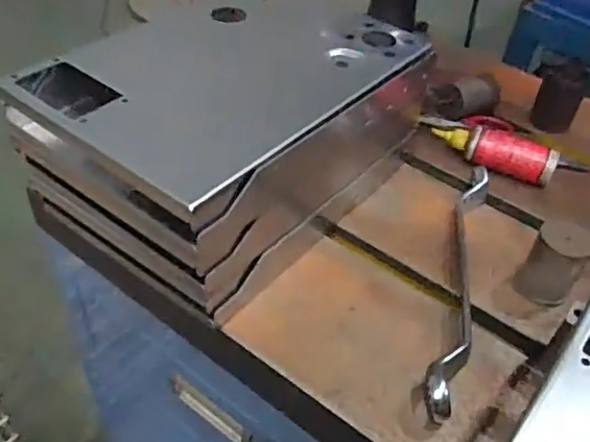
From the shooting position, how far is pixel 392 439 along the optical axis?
41.2 centimetres

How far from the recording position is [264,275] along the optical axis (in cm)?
50.8

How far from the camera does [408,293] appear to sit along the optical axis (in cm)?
50.5

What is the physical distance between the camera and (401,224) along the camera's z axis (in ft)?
1.906

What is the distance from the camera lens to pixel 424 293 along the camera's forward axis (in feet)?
1.659

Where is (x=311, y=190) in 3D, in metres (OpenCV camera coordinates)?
(0.016, -0.028, 0.538)

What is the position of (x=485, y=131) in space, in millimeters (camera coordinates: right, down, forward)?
(204, -96, 630)

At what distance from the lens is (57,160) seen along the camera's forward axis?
46.6cm

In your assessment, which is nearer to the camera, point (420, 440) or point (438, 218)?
point (420, 440)

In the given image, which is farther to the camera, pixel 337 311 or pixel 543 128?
pixel 543 128

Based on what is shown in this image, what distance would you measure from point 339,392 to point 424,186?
0.868 ft

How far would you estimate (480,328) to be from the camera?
0.485 meters

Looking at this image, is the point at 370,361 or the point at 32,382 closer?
the point at 370,361

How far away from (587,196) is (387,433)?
0.354m

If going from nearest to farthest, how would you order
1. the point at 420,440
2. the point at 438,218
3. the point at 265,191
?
the point at 420,440 → the point at 265,191 → the point at 438,218

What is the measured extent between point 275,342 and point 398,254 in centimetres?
15.6

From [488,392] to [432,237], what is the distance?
0.567 ft

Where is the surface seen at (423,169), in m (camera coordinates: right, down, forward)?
(0.139, -0.056, 0.636)

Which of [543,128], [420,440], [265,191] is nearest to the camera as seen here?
[420,440]

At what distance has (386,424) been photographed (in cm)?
42.0

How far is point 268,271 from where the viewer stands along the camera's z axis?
510mm

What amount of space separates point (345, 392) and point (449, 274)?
155mm

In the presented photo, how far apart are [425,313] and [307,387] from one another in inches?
4.73
